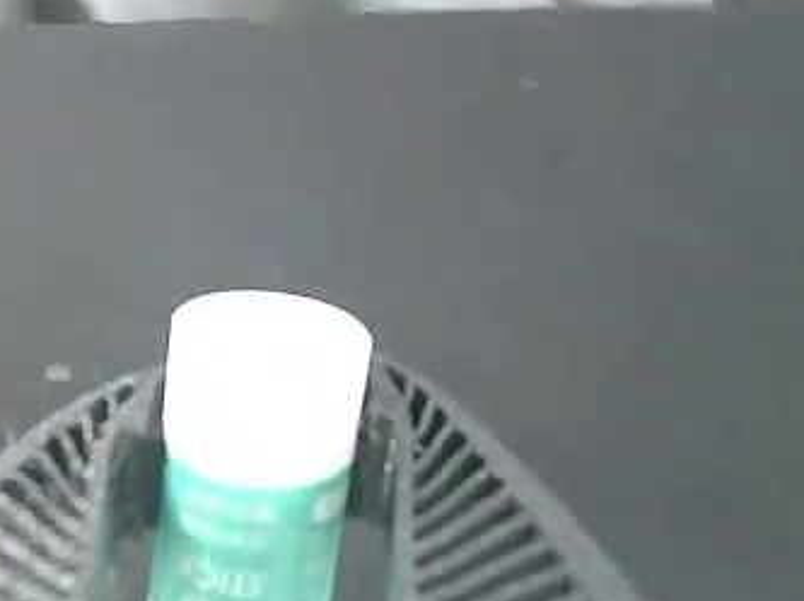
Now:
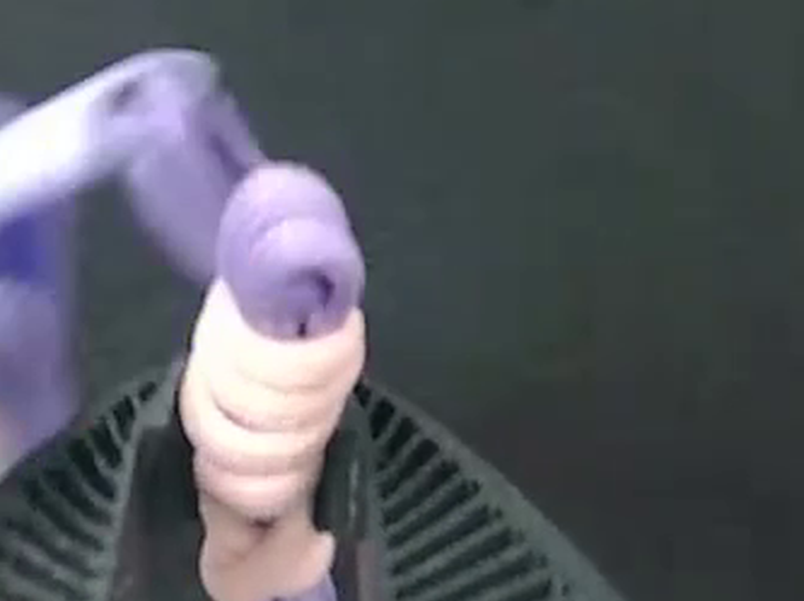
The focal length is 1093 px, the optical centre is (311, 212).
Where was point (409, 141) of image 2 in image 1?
[489, 275]
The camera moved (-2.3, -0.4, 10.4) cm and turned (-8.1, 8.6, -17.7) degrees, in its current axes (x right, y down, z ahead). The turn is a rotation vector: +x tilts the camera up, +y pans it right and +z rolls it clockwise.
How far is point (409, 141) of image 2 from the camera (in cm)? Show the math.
Same point in image 1: (489, 275)
Lens distortion: small
With the camera's turn undone = (489, 275) rotated by (8.1, -8.6, 17.7) degrees = (322, 148)
Disparity in x = 322 − 409 = -87 px
Pixels from centre = 322 − 311 = 11 px
Depth = (focal length × move right − pixels from centre × move ahead) ÷ disparity = (1093 × (-2.3) − 11 × 10.4) ÷ (-87) = (-2513.9 − 114.4) ÷ (-87) = -2628.3 ÷ (-87) = 30.2 cm
